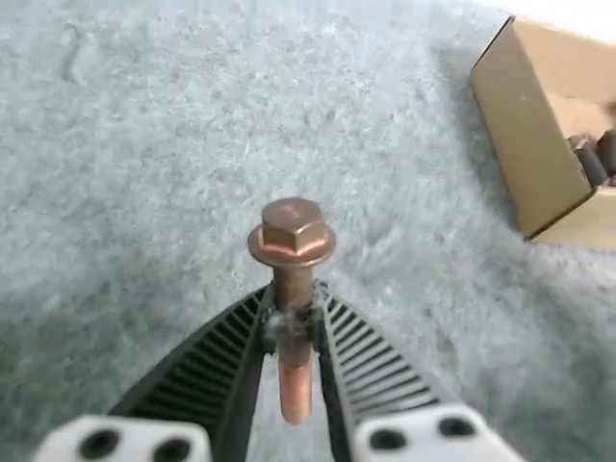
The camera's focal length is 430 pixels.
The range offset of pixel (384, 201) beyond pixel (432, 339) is 4.0 cm.
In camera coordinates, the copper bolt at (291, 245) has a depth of 10.4 cm.
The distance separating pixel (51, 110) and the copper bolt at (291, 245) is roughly 18.4 cm.
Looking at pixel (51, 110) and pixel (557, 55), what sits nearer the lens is pixel (51, 110).
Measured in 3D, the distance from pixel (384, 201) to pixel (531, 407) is 12.3 cm.
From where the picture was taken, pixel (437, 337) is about 20.8 cm away.
